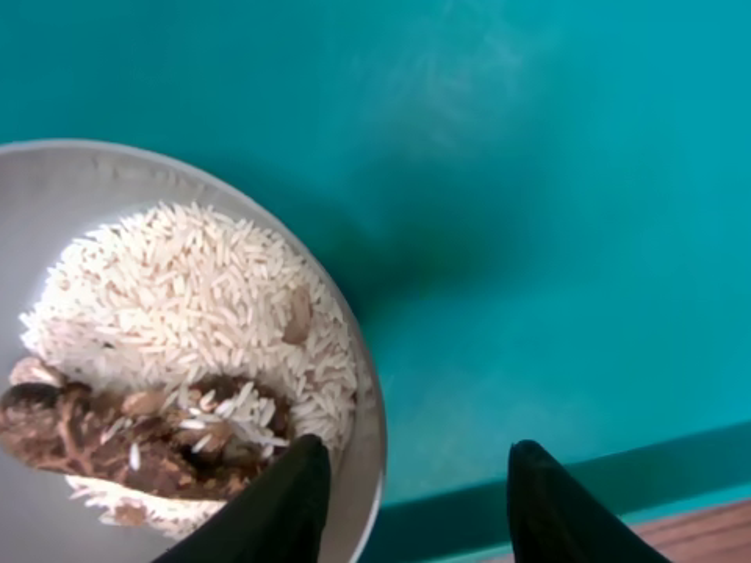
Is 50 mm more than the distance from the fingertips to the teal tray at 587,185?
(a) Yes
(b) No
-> (b)
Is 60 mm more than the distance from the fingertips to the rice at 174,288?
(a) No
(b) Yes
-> (a)
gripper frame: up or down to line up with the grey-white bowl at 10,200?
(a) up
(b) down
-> (a)
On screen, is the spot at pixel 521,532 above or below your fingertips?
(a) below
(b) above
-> (a)
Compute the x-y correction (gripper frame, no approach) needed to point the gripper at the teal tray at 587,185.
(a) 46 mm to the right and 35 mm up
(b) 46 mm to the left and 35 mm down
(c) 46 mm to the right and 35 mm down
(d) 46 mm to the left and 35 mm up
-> (a)
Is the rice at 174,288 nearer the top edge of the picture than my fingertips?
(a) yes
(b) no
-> (a)
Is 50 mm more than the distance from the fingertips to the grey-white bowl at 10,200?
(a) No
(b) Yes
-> (a)
